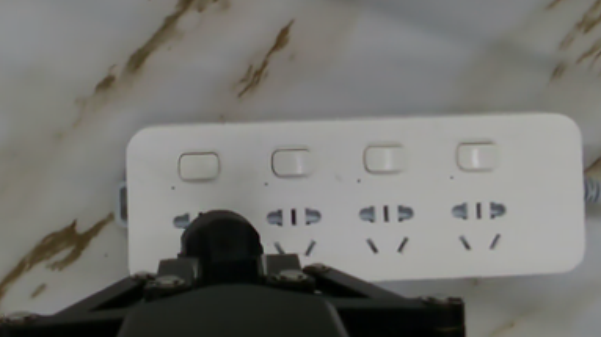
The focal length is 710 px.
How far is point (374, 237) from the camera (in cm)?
31.5
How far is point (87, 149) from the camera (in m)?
0.339
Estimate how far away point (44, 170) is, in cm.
33.8
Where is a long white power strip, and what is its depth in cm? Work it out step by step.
Location: (404, 198)
Endpoints: (128, 207), (583, 192)
Apparent size = sqrt((583 - 128)^2 + (207 - 192)^2) = 455 px
True size: about 20.3 cm
Distance from the camera = focal length * true size / apparent size = 710 * 20.3 / 455 = 31.7 cm
